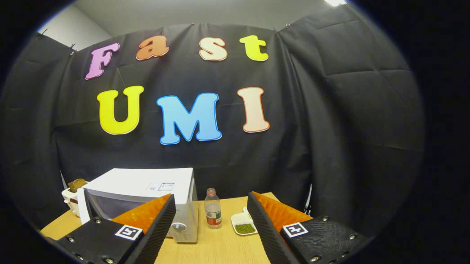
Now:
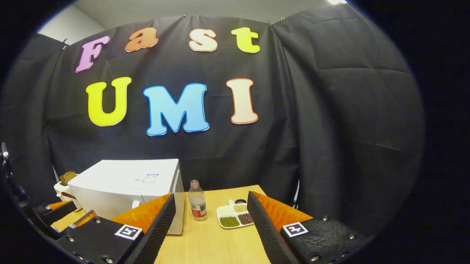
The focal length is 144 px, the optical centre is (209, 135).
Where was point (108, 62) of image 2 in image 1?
[119, 70]
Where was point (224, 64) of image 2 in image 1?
[235, 73]
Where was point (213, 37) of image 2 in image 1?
[222, 45]
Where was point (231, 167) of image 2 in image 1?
[244, 175]
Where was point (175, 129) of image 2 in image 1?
[188, 138]
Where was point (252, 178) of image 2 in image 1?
[266, 185]
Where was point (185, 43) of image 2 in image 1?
[195, 52]
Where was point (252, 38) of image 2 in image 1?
[260, 46]
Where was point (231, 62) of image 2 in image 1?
[241, 70]
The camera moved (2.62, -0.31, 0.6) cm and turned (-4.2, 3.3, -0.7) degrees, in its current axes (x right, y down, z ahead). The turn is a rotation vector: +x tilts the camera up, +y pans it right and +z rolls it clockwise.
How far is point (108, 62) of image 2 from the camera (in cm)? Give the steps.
Same point in image 1: (119, 70)
Lens distortion: too large to triangulate
Depth ≈ 63.8 cm
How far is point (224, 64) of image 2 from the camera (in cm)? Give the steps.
Same point in image 1: (235, 73)
Lens distortion: too large to triangulate
Depth ≈ 75.6 cm
